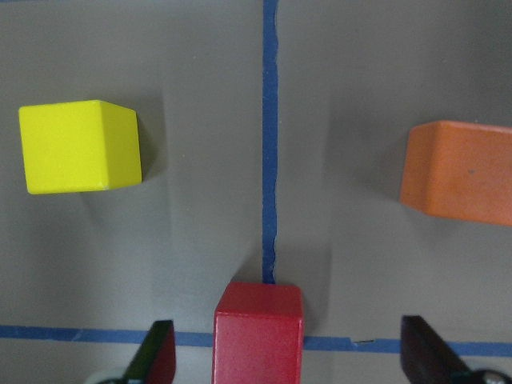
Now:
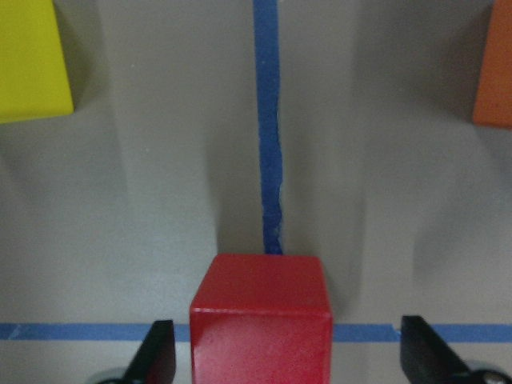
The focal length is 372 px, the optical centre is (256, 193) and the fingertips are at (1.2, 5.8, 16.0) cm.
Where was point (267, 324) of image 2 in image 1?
[262, 323]
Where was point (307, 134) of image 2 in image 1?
[294, 204]
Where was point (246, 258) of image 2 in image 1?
[250, 285]
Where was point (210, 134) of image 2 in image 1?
[230, 201]
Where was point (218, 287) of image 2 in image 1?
[230, 300]
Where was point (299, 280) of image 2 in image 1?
[284, 300]
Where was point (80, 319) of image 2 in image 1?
[127, 327]
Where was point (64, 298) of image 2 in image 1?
[117, 311]
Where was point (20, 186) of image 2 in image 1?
[97, 229]
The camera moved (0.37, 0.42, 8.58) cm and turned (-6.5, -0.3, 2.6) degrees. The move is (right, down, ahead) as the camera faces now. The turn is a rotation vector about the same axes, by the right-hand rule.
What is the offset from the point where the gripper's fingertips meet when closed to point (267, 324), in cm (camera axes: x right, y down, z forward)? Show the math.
Same point in image 1: (262, 323)
Lens distortion: small
With the camera's turn undone = (262, 323) rotated by (6.5, 0.3, -2.6) degrees = (268, 277)
Disparity in y = 277 − 324 = -47 px
Pixels from centre = 277 − 193 = 84 px
Depth = (focal length × move down − pixels from centre × move ahead) ÷ disparity = (372 × 0.42 − 84 × 8.58) ÷ (-47) = (156.24 − 720.72) ÷ (-47) = -564.48 ÷ (-47) = 12.0 cm
Right of the camera = (x − centre x) × depth ÷ focal length = (267 − 256) × 12.0 ÷ 372 = 0.4 cm
Down from the camera = (y − centre y) × depth ÷ focal length = (324 − 193) × 12.0 ÷ 372 = 4.2 cm
Offset = (right, down, depth) − fingertips = (0.4, 4.2, 12.0) − (1.2, 5.8, 16.0) = (-0.8, -1.6, -4.0) cm
If I closed now, would that point be between the fingertips? no
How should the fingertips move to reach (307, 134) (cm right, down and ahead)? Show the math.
Same point in image 1: (294, 204)
Lens distortion: small
With the camera's turn undone = (294, 204) rotated by (6.5, 0.3, -2.6) degrees = (296, 160)
Disparity in y = 160 − 134 = 26 px
Pixels from centre = 160 − 193 = -33 px
Depth = (focal length × move down − pixels from centre × move ahead) ÷ disparity = (372 × 0.42 − (-33) × 8.58) ÷ 26 = (156.24 − (-283.14)) ÷ 26 = 439.38 ÷ 26 = 16.9 cm
Right of the camera = (x − centre x) × depth ÷ focal length = (307 − 256) × 16.9 ÷ 372 = 2.3 cm
Down from the camera = (y − centre y) × depth ÷ focal length = (134 − 193) × 16.9 ÷ 372 = -2.7 cm
Offset = (right, down, depth) − fingertips = (2.3, -2.7, 16.9) − (1.2, 5.8, 16.0) = (1.1, -8.5, 0.9) cm
If I closed now, would that point be between the fingertips? no
